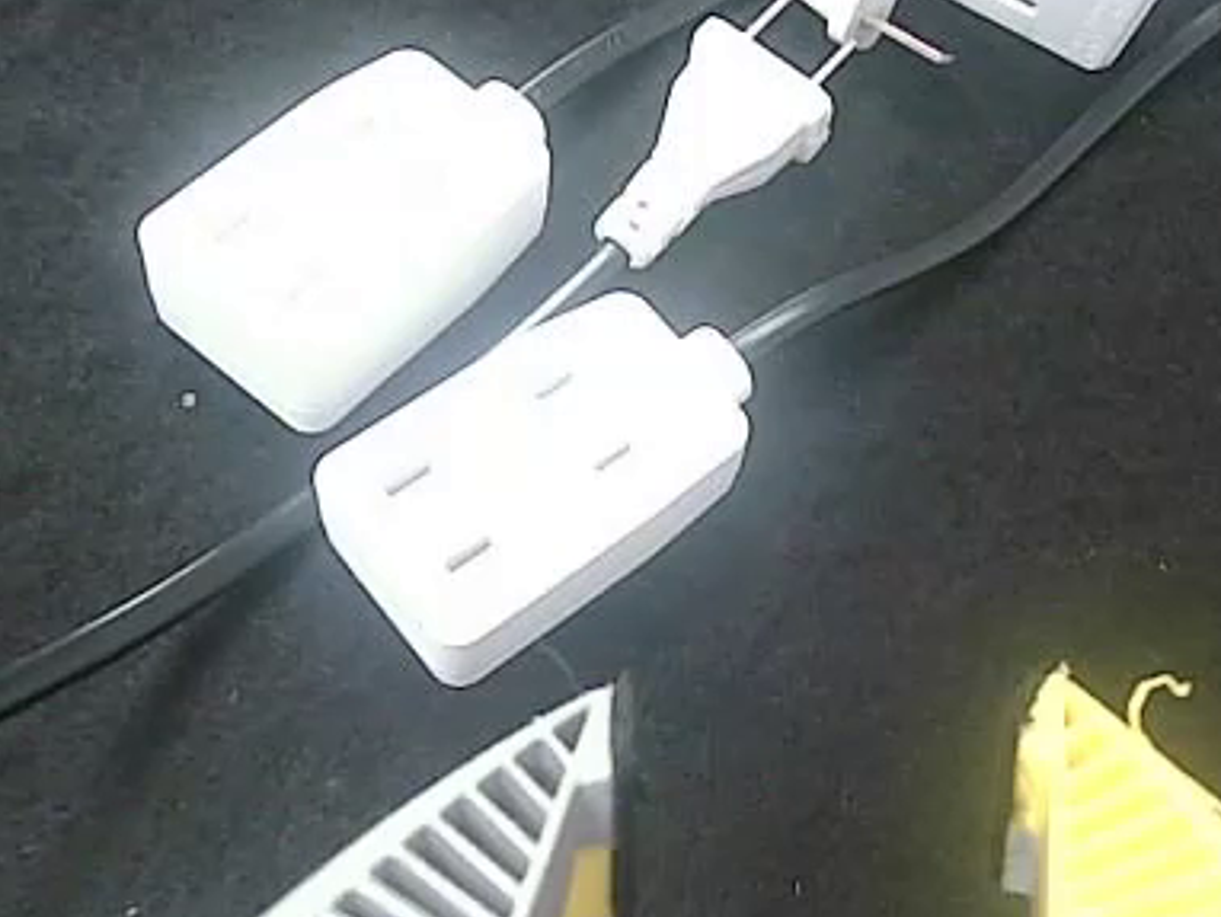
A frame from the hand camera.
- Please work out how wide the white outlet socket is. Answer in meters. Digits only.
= 0.032
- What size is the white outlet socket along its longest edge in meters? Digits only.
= 0.057
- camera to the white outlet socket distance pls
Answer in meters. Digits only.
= 0.175
